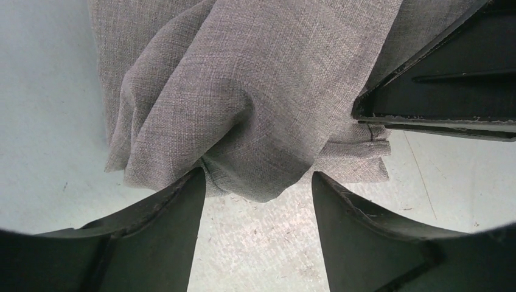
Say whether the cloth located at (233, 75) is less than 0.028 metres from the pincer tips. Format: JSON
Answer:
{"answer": false}
